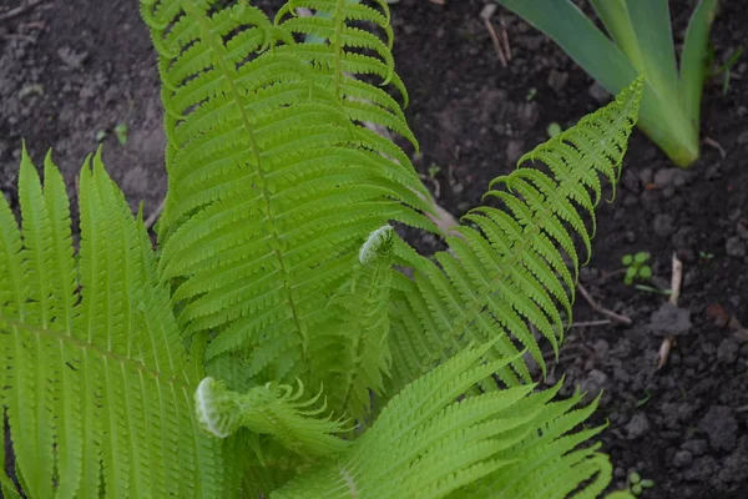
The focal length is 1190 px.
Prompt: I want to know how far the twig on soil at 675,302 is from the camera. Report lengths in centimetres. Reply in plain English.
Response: From where the picture was taken, the twig on soil at 675,302 is about 97 centimetres away.

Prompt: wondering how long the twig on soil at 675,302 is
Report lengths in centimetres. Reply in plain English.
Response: Taking its longest dimension, the twig on soil at 675,302 measures about 9 centimetres.

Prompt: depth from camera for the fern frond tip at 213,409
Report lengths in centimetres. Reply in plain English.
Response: The distance between the lens and the fern frond tip at 213,409 is 60 centimetres.

